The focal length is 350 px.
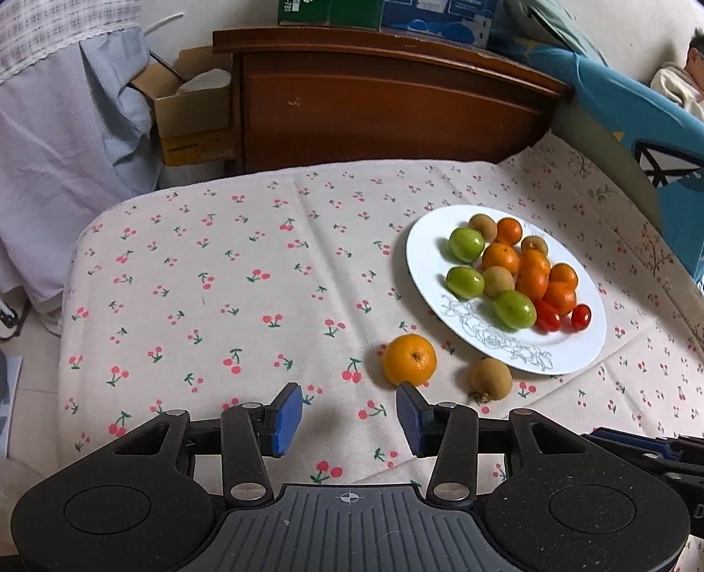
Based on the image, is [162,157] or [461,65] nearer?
[461,65]

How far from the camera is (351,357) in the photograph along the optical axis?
0.732 feet

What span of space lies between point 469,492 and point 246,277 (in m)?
0.236

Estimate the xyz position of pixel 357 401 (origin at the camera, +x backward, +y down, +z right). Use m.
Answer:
(-0.203, 0.070, 0.003)

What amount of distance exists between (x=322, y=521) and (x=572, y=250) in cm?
42.5

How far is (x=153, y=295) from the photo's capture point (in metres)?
0.237

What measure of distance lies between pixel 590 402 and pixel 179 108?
623 mm

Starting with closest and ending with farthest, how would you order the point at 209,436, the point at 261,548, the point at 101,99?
the point at 261,548, the point at 209,436, the point at 101,99

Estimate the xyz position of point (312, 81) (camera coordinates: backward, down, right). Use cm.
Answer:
(-35.7, -24.3, -4.6)

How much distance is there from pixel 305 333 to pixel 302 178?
199mm

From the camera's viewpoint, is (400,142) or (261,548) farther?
(400,142)

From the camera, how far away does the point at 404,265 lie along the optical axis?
0.295 meters

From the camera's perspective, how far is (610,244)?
35.0 cm

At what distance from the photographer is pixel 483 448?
91 millimetres

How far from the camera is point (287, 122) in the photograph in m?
0.393

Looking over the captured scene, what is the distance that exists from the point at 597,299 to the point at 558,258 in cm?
6.2

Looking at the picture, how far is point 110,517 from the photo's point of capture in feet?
0.138

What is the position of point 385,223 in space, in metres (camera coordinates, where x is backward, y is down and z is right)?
(-0.330, -0.060, 0.033)

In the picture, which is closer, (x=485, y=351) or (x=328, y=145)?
(x=485, y=351)

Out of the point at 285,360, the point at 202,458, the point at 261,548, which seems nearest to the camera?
the point at 261,548

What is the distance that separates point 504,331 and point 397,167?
0.249 meters

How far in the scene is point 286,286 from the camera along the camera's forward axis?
0.857 ft

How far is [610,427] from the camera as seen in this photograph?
7.83 inches
